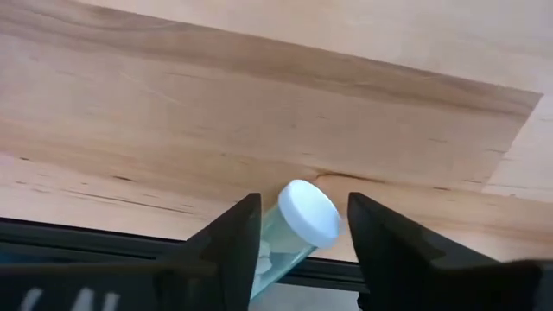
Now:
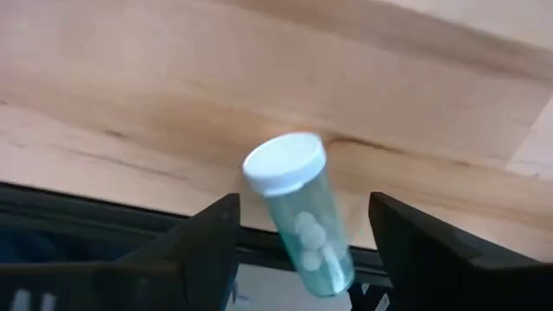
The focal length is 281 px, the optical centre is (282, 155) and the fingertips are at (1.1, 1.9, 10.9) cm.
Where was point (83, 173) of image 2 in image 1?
[99, 211]
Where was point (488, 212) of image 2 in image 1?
[468, 228]
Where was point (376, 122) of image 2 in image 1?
[358, 158]
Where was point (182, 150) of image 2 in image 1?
[186, 190]
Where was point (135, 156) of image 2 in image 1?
[143, 196]
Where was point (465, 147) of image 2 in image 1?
[443, 175]
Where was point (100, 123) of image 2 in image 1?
[109, 170]
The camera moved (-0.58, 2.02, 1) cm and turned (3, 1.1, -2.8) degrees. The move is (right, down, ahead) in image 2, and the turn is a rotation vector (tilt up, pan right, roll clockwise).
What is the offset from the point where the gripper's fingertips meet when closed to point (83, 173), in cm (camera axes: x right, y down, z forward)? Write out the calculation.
Match in image 1: (99, 211)
Lens distortion: small
Without the rotation = (99, 211) rotated by (-3, -1.1, 2.8) degrees = (86, 218)
Disparity in y = 218 - 173 = 45 px
Pixels from centre = 218 - 155 = 63 px
Depth = (focal length · move down - pixels from centre · move ahead) / disparity = (281 · 2.02 - 63 · 1) / 45 = (567.62 - 63) / 45 = 504.62 / 45 = 11.2 cm
Right of the camera = (x - centre x) · depth / focal length = (83 - 282) · 11.2 / 281 = -7.9 cm
Down from the camera = (y - centre y) · depth / focal length = (173 - 155) · 11.2 / 281 = 0.7 cm
From the fingertips = (right, down, depth) - fingertips = (-7.9, 0.7, 11.2) - (1.1, 1.9, 10.9) = (-9.0, -1.2, 0.3) cm
If I closed now, would that point be between the fingertips? no
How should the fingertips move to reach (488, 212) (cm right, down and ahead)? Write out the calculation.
Match in image 1: (468, 228)
Lens distortion: small
Without the rotation = (468, 228) rotated by (-3, -1.1, 2.8) degrees = (459, 252)
Disparity in y = 252 - 212 = 40 px
Pixels from centre = 252 - 155 = 97 px
Depth = (focal length · move down - pixels from centre · move ahead) / disparity = (281 · 2.02 - 97 · 1) / 40 = (567.62 - 97) / 40 = 470.62 / 40 = 11.8 cm
Right of the camera = (x - centre x) · depth / focal length = (488 - 282) · 11.8 / 281 = 8.7 cm
Down from the camera = (y - centre y) · depth / focal length = (212 - 155) · 11.8 / 281 = 2.4 cm
From the fingertips = (right, down, depth) - fingertips = (8.7, 2.4, 11.8) - (1.1, 1.9, 10.9) = (7.6, 0.5, 0.9) cm
If I closed now, would that point be between the fingertips? no
